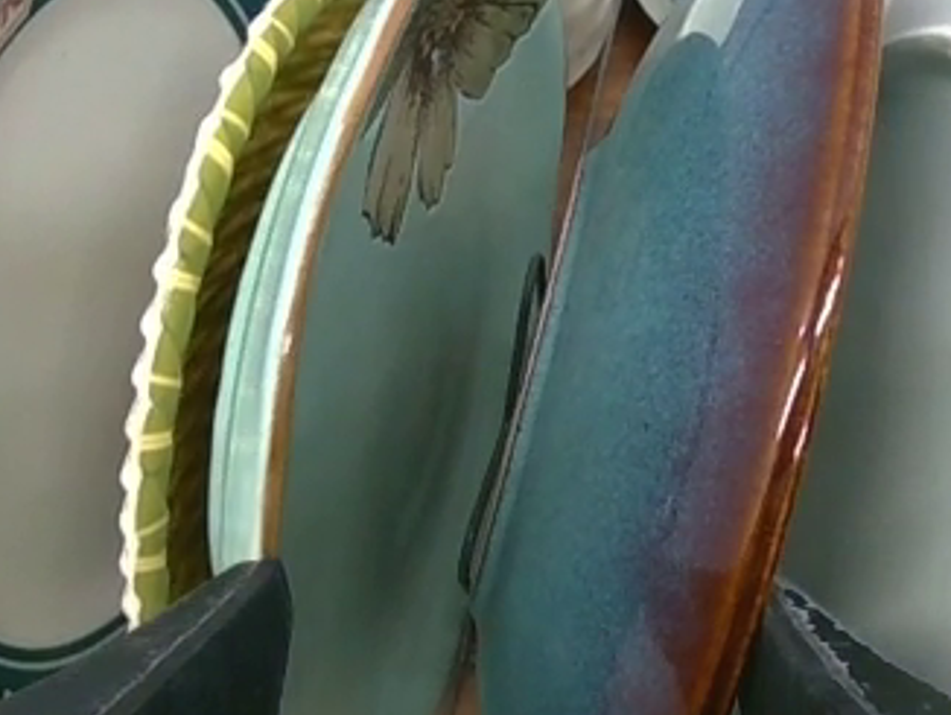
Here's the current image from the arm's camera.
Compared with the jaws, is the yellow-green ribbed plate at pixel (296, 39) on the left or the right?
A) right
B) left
B)
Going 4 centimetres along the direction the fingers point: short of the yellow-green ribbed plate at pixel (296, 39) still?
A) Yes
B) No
A)
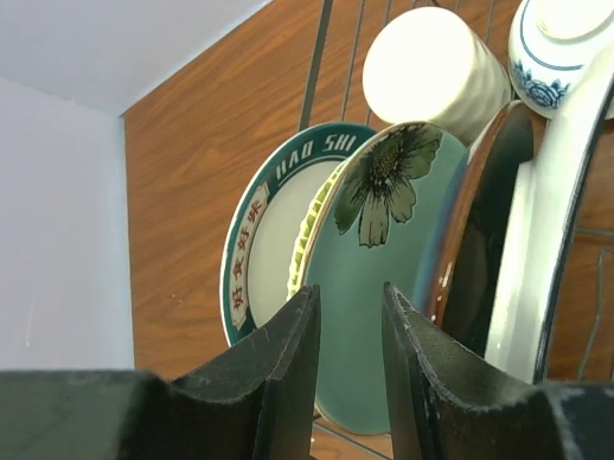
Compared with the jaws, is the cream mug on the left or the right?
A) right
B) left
A)
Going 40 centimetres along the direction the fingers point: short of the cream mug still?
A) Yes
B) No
B)
